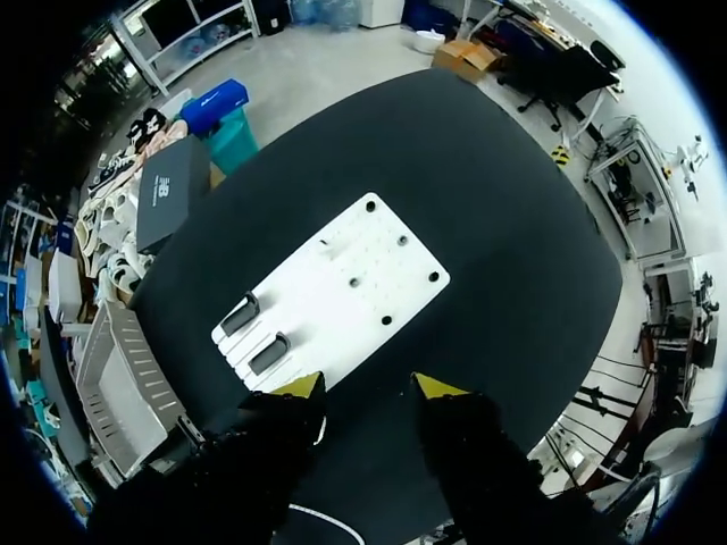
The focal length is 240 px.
[INFO] lens-to-surface at column 249, row 143 distance: 93.3 cm.
[INFO] distance camera to the surface at column 426, row 285: 29.6 cm.
[INFO] range to the surface at column 469, row 231: 31.4 cm.
[INFO] measured depth of the surface at column 367, row 257: 29.6 cm.
[INFO] the surface at column 440, row 107 depth from viewpoint: 34.0 cm.
[INFO] depth reading for the surface at column 345, row 101: 33.3 cm.
